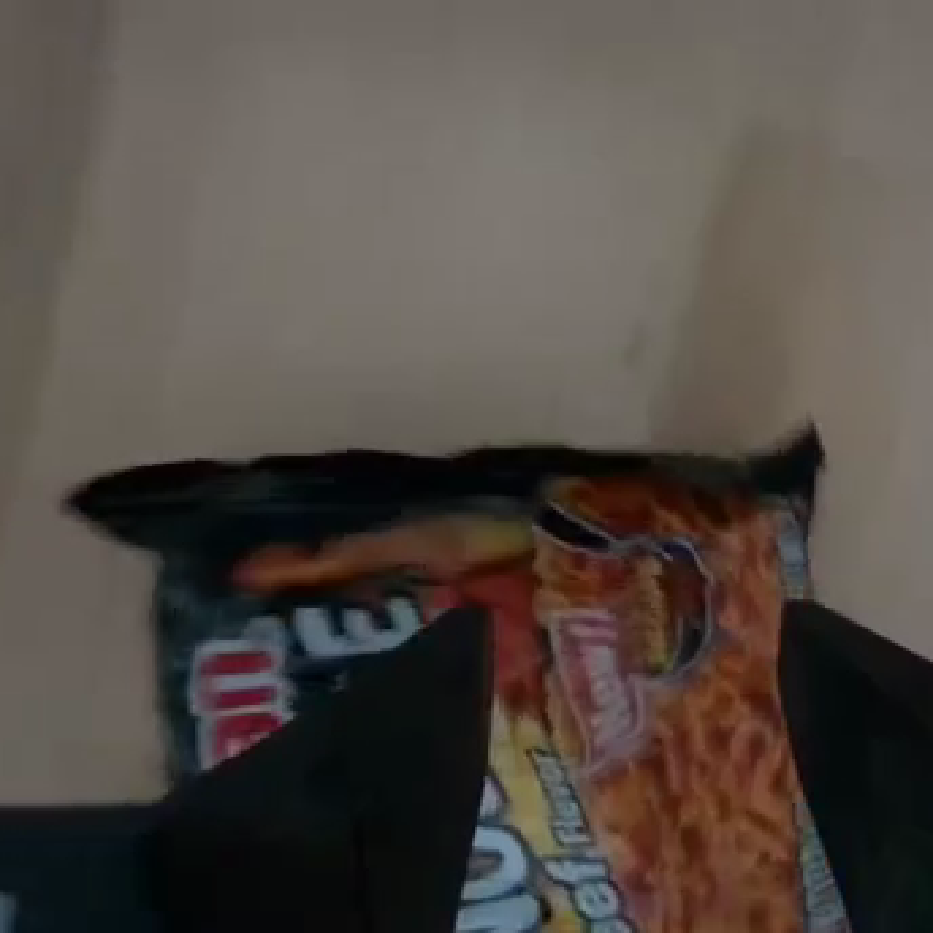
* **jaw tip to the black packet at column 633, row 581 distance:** 31mm.
